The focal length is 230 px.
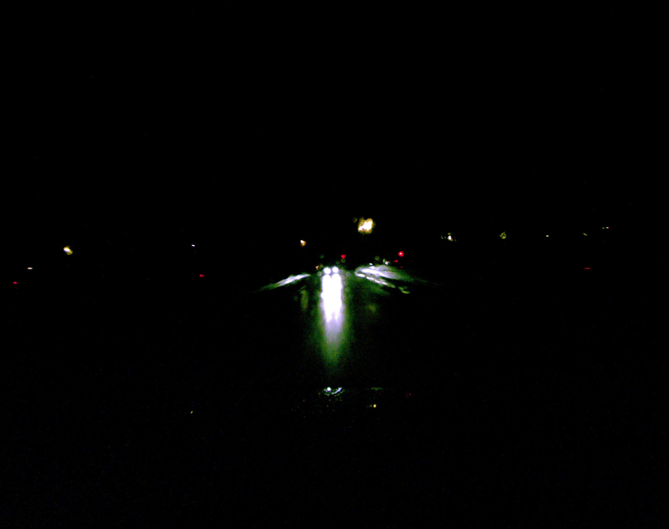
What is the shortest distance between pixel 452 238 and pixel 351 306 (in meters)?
60.5

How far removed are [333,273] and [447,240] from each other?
37428mm

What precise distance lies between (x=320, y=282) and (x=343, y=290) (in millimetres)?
8025

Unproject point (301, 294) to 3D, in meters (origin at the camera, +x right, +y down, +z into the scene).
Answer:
(-2.08, 1.62, 14.22)

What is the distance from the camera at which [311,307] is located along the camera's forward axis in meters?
9.23

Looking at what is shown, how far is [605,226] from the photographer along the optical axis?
80.5ft

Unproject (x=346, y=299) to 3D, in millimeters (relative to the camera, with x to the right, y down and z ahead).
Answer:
(502, 1530, 11038)

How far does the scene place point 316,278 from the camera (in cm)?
2984

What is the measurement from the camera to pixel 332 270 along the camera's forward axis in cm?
3812

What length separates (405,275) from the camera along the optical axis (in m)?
12.3

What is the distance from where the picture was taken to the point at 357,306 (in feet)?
29.9

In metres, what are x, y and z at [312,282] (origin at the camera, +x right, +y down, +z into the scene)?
(-2.36, 1.54, 23.42)

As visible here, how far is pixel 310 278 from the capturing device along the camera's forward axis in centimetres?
2970

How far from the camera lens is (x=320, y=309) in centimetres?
893

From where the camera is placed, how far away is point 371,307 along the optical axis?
8.92 meters
